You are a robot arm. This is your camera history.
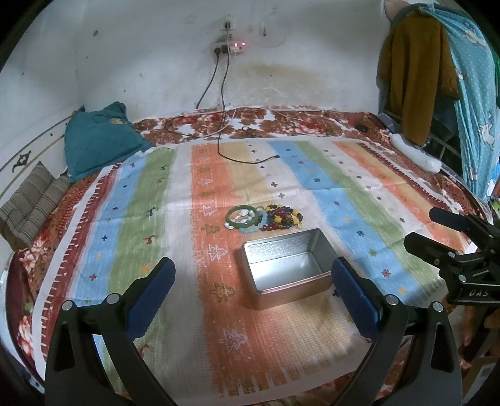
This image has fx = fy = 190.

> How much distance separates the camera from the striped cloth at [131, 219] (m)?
0.403 m
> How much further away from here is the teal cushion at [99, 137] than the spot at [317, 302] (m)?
0.333 m
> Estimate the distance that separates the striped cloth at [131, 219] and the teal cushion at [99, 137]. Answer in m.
0.552 m
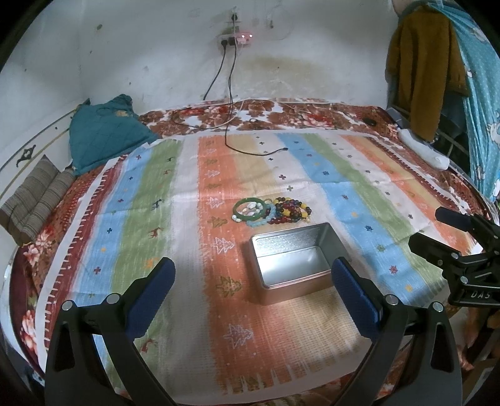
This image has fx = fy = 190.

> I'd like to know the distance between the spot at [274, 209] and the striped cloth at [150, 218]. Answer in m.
0.287 m
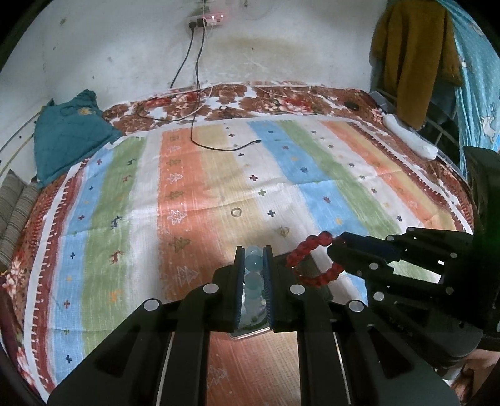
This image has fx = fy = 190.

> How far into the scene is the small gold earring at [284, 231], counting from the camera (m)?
0.364 m
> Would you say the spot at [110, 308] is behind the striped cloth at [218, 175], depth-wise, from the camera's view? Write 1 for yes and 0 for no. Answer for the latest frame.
0
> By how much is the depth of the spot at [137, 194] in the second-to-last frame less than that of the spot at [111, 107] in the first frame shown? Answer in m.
0.323 m
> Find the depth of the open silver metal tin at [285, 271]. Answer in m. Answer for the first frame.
0.327 m
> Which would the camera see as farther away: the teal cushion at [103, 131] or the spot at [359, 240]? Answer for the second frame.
the teal cushion at [103, 131]
